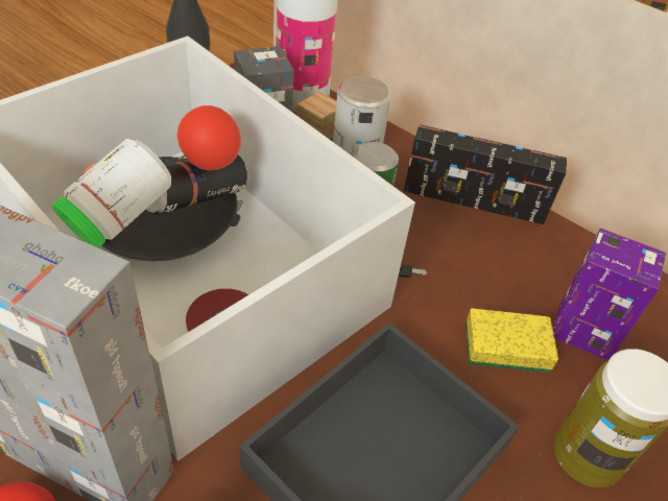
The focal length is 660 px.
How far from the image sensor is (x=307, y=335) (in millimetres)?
675

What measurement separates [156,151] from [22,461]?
453 millimetres

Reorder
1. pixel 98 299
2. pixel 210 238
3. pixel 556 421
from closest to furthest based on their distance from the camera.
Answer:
pixel 98 299 < pixel 556 421 < pixel 210 238

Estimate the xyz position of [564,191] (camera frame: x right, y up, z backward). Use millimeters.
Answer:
(386, 99, -1105)

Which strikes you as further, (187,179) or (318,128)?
(318,128)

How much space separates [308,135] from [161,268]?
0.799ft

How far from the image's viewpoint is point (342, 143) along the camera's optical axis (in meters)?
0.942

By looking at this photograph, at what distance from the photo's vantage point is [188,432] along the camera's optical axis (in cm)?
61.8

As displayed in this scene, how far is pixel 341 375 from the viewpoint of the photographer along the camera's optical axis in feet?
2.242

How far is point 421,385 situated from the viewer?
71.5 centimetres

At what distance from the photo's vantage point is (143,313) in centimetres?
75.1

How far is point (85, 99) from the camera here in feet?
2.594

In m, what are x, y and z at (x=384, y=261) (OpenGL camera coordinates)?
(0.054, -0.012, -0.700)

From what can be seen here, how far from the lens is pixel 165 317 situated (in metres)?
0.749

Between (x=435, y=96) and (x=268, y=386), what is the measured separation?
692mm

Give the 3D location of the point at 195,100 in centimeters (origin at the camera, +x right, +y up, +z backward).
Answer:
(-18.8, 20.4, -89.8)

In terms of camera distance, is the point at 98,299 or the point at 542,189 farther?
the point at 542,189

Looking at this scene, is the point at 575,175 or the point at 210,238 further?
the point at 575,175

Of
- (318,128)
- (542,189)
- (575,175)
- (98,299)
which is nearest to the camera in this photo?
(98,299)

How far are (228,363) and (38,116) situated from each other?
393 mm

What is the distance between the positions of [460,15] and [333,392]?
67.1 centimetres

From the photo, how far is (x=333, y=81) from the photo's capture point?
1.326m

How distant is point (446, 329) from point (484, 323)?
0.157ft
